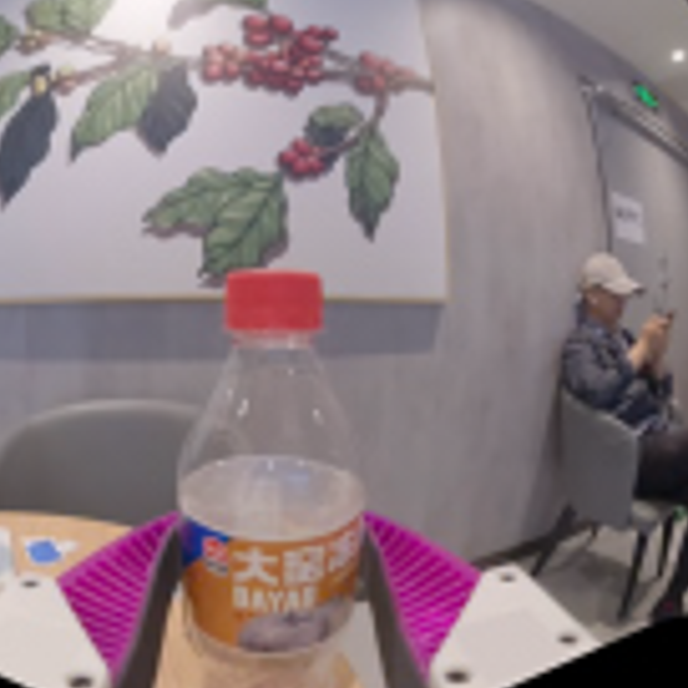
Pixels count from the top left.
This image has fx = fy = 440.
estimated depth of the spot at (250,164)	109.4 centimeters.
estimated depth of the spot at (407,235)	126.6 centimeters.
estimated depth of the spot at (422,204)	127.6 centimeters.
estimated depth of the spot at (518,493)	158.1 centimeters.
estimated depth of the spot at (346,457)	13.1 centimeters.
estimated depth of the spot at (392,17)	119.9 centimeters.
